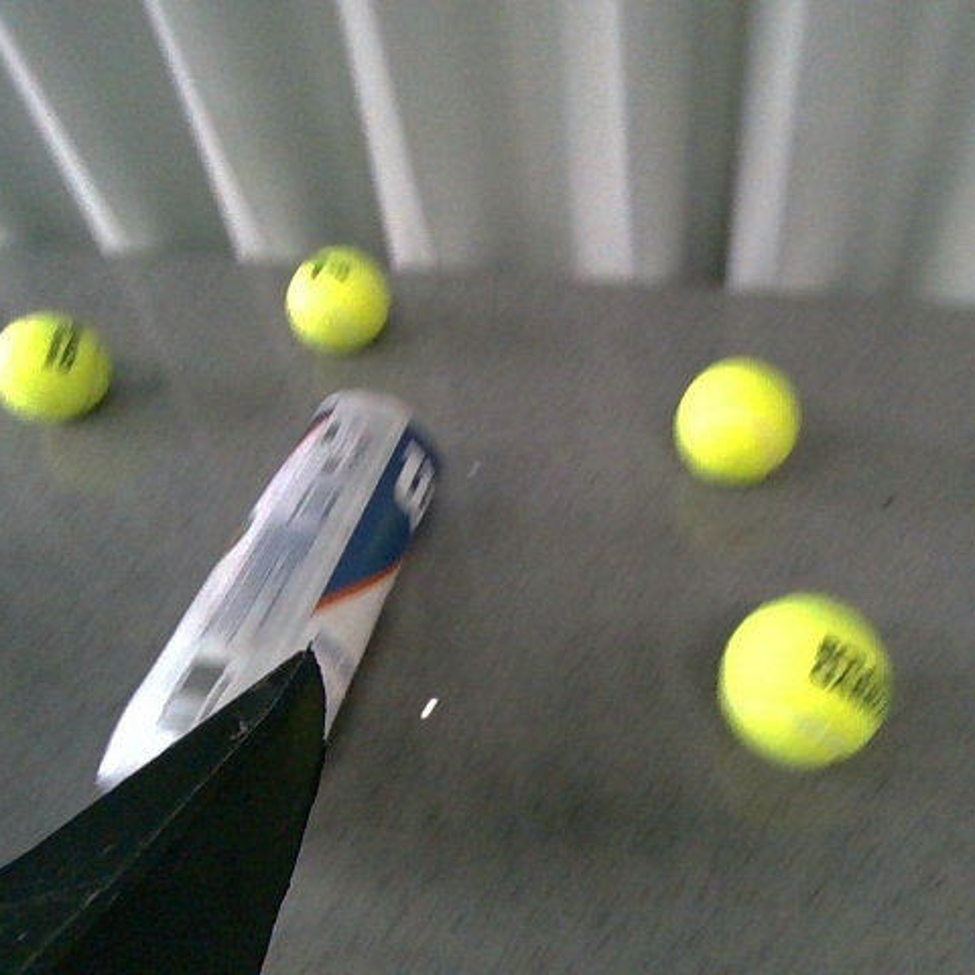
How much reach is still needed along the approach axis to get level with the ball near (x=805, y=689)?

Estimated 15.5 centimetres.

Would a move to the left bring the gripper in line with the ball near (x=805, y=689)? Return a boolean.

False

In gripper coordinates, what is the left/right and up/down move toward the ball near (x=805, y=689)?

You'd move 7.7 centimetres right and 14.9 centimetres down.

